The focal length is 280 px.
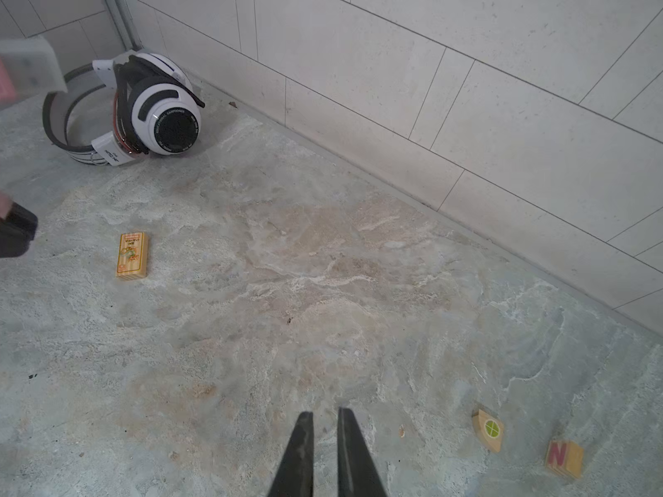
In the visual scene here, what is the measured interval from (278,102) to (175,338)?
1.418 feet

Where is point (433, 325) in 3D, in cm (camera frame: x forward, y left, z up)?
(37.8, -13.8, -10.0)

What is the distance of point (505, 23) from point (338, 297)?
0.344 meters

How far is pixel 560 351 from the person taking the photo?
15.21 inches

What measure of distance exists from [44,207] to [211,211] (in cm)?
22.5

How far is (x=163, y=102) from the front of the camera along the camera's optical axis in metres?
0.396

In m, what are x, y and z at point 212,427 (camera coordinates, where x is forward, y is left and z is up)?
(0.283, 0.126, -0.178)

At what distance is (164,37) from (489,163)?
66.1 cm

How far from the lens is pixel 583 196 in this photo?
0.383 meters

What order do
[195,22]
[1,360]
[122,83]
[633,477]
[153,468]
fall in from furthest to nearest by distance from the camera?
[195,22]
[122,83]
[633,477]
[1,360]
[153,468]

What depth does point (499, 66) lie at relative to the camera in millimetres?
346

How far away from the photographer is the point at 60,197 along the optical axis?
0.399m

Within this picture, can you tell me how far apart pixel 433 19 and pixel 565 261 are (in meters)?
0.381

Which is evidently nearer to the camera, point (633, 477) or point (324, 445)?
point (324, 445)

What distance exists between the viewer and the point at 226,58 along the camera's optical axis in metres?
0.546

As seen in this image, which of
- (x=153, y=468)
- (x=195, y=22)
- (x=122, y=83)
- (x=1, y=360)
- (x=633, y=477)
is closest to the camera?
(x=153, y=468)

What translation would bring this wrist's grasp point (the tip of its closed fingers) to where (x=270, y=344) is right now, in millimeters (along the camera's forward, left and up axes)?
(244, 71, -55)

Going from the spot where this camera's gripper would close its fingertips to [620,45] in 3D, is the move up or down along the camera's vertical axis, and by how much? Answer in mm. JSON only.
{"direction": "up", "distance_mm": 237}

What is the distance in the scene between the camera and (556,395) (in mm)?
354

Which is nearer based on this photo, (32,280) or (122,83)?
(32,280)

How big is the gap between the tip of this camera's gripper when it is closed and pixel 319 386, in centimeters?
24.7

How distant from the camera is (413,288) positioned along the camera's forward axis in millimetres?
403

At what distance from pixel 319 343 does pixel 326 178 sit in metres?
0.267

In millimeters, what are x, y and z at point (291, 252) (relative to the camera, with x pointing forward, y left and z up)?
(405, 59, -7)

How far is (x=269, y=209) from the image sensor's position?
43.9cm

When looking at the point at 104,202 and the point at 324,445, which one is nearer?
the point at 324,445

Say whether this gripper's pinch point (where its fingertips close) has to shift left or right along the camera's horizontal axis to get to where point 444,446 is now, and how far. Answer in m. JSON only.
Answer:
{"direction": "right", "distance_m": 0.131}
